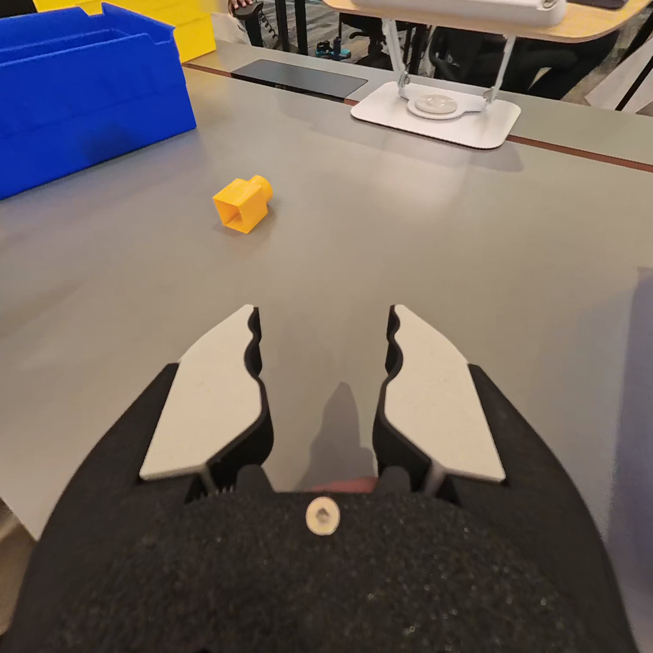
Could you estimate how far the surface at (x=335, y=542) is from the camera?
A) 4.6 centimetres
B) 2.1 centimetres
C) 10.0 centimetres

A

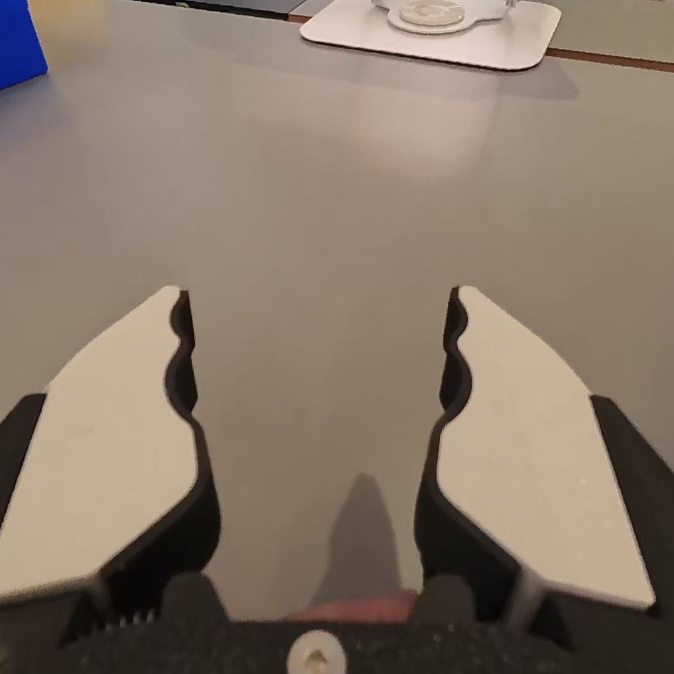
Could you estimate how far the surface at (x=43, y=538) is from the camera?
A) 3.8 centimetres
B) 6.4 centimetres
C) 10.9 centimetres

B

